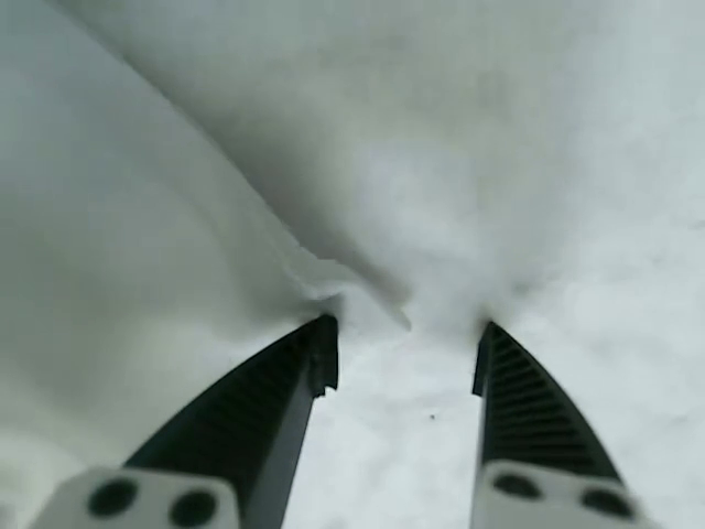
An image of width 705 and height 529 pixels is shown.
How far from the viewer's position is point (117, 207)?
4.54 inches

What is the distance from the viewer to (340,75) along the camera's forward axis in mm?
95

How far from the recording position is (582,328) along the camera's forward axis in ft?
0.394

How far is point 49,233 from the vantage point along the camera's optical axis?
0.393 feet

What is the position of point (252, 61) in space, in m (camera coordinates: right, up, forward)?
(-0.021, 0.039, 0.095)

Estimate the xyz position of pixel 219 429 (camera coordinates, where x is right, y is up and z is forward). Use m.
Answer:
(-0.026, -0.030, 0.091)

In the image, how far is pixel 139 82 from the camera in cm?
10.0

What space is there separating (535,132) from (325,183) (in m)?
0.044

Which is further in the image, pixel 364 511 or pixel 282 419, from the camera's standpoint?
pixel 364 511

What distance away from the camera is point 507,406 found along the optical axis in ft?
0.313

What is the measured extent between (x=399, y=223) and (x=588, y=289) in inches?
1.82

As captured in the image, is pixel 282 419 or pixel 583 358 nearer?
pixel 282 419

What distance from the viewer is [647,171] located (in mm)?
99

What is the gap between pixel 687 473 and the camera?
143mm

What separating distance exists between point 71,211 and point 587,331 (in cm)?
12.6

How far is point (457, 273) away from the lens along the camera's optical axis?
0.115 meters

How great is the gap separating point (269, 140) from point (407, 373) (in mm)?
69

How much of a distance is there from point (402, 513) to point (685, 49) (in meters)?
0.149

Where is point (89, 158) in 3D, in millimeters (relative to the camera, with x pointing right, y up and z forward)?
(-60, 24, 110)

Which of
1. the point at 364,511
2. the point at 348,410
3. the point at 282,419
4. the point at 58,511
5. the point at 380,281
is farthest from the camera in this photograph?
the point at 364,511

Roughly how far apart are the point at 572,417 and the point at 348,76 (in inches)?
3.01

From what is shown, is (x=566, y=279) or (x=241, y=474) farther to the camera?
(x=566, y=279)

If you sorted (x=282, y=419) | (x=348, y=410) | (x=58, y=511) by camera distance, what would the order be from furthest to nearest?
(x=348, y=410), (x=282, y=419), (x=58, y=511)
